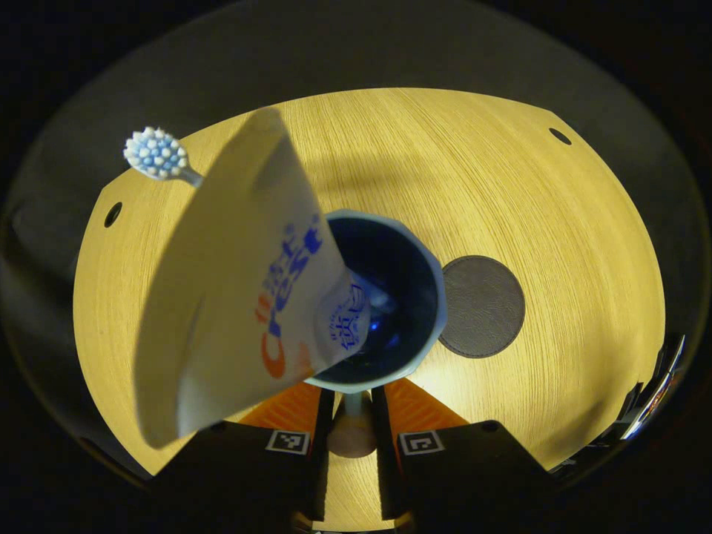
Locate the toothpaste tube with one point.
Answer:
[234,297]

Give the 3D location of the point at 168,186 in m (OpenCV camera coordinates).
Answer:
(-0.322, -0.161, 0.292)

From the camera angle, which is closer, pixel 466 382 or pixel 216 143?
pixel 466 382

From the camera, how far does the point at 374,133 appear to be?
0.906 ft

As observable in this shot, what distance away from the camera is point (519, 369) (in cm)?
18.3

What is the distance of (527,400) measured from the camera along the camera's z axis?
0.171 m

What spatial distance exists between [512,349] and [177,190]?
52.1 cm

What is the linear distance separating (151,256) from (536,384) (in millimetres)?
549

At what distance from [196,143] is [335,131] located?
0.222m

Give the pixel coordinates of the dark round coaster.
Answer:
(483, 306)

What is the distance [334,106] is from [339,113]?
2.3cm

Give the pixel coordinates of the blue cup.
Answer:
(397, 311)

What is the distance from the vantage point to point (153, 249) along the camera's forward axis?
0.264 m

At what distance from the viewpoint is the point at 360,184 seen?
25.7 cm

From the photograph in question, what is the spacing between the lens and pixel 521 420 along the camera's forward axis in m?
0.164

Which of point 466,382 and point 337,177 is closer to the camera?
point 466,382

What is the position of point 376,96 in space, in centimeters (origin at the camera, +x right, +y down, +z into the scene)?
(3.4, -31.2, 28.5)

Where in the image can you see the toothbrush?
[156, 155]

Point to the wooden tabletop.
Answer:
[546, 186]

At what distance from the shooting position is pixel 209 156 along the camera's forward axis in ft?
0.871

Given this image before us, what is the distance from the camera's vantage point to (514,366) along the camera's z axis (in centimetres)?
18.5
